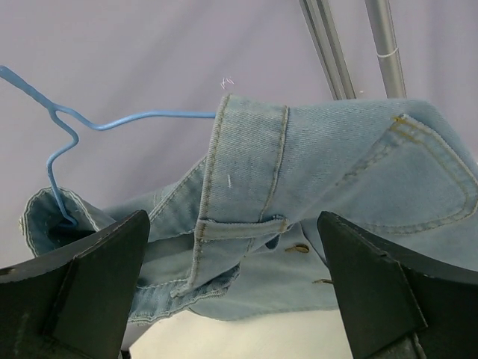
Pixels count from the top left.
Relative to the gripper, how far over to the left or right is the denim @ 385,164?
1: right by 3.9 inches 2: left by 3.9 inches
1

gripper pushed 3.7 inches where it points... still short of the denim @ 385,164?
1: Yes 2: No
2

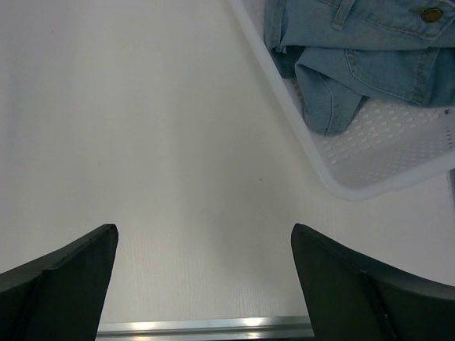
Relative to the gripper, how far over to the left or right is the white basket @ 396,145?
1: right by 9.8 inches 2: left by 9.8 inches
1

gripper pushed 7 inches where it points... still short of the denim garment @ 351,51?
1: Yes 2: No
1

